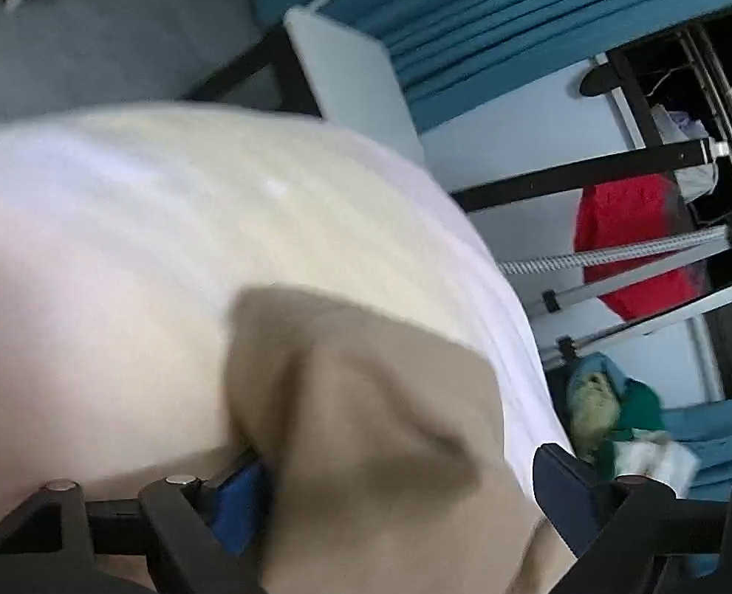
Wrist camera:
**Question:** How far back from the lens is the point at <611, 429>?
**Answer:** Approx. 45.0 inches

**Question:** Depth of the point at <40, 247> from the viewer?
**Answer:** Approx. 4.5 inches

**Question:** How much farther into the scene does the point at <691, 486> lie than the point at <18, 49>?
**Answer:** Approx. 22.2 inches

**Question:** What's the camera's distance to the point at <572, 133>?
**Answer:** Approx. 53.4 inches

**Question:** What's the depth to the point at <182, 347>?
**Answer:** Approx. 5.3 inches

